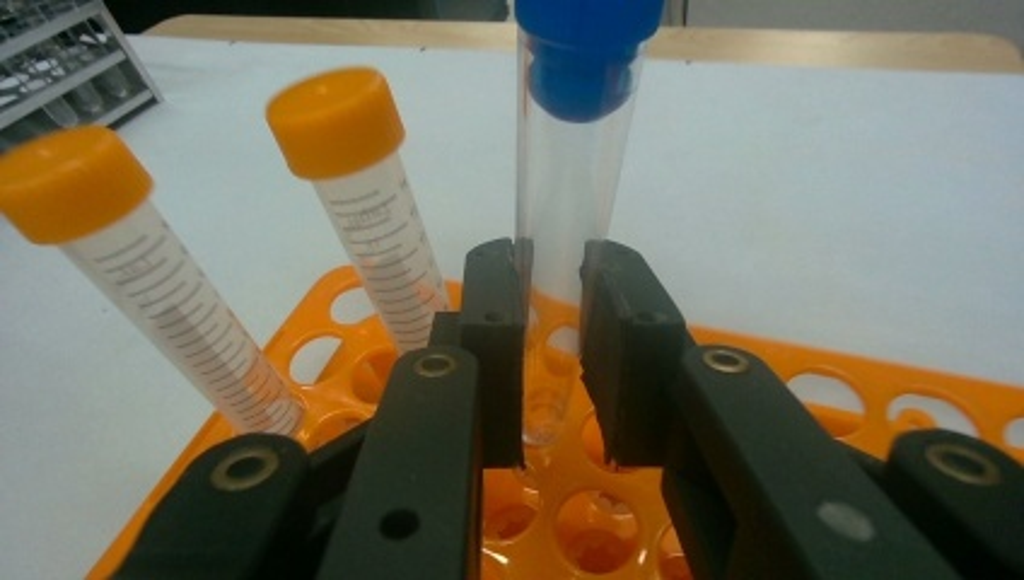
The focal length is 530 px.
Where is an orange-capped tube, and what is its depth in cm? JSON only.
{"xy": [76, 184], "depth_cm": 8.3}
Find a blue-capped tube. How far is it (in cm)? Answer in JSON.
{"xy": [580, 35], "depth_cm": 5.1}
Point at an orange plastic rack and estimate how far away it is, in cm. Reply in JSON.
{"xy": [578, 525], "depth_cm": 11.7}
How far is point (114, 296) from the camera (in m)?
0.099
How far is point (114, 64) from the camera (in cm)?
37.7
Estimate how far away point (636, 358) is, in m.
0.077
